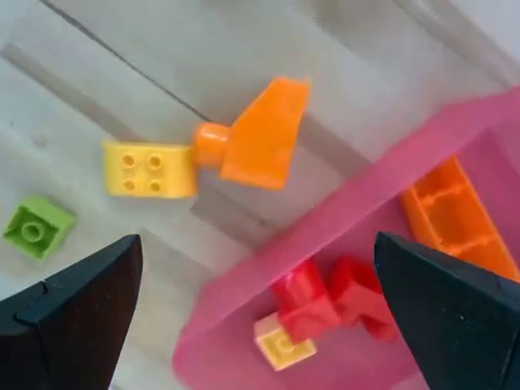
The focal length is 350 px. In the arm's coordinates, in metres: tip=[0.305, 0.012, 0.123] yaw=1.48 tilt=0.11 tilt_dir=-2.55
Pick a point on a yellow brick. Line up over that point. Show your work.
Yellow brick: pixel (148, 171)
Spot straight below the gripper: (263, 178)
Error right in the picture ~ -0.070 m
Error up in the picture ~ 0.001 m
Picture right, in the arm's axes = (cos(yaw), sin(yaw)) = (cos(1.48), sin(1.48)) = (0.091, 0.996)
Picture up, in the arm's axes = (-sin(yaw), cos(yaw)) = (-0.996, 0.091)
Move = error right * picture right + error up * picture up = -0.070 * (0.091, 0.996) + 0.001 * (-0.996, 0.091) = (-0.007, -0.070) m
Goal = tip + move = (0.305, 0.012) + (-0.007, -0.070) = (0.298, -0.058) m
Distance to move = sqrt((-0.007)**2 + (-0.070)**2) = 0.070 m
Lined up before the move (within 0.02 m)? 0.070 >= 0.02, so no
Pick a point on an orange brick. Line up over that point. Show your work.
Orange brick: pixel (257, 137)
Spot straight below the gripper: (263, 178)
Error right in the picture ~ -0.004 m
Error up in the picture ~ 0.024 m
Picture right, in the arm's axes = (cos(yaw), sin(yaw)) = (cos(1.48), sin(1.48)) = (0.091, 0.996)
Picture up, in the arm's axes = (-sin(yaw), cos(yaw)) = (-0.996, 0.091)
Move = error right * picture right + error up * picture up = -0.004 * (0.091, 0.996) + 0.024 * (-0.996, 0.091) = (-0.024, -0.002) m
Goal = tip + move = (0.305, 0.012) + (-0.024, -0.002) = (0.281, 0.010) m
Distance to move = sqrt((-0.024)**2 + (-0.002)**2) = 0.024 m
Lined up before the move (within 0.02 m)? 0.024 >= 0.02, so no
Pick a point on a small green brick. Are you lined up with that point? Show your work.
Small green brick: pixel (39, 226)
Spot straight below the gripper: (263, 178)
Error right in the picture ~ -0.145 m
Error up in the picture ~ -0.037 m
Picture right, in the arm's axes = (cos(yaw), sin(yaw)) = (cos(1.48), sin(1.48)) = (0.091, 0.996)
Picture up, in the arm's axes = (-sin(yaw), cos(yaw)) = (-0.996, 0.091)
Move = error right * picture right + error up * picture up = -0.145 * (0.091, 0.996) + (-0.037) * (-0.996, 0.091) = (0.024, -0.148) m
Goal = tip + move = (0.305, 0.012) + (0.024, -0.148) = (0.329, -0.136) m
Distance to move = sqrt(0.024**2 + (-0.148)**2) = 0.150 m
Lined up (within 0.02 m)? 0.150 >= 0.02, so no
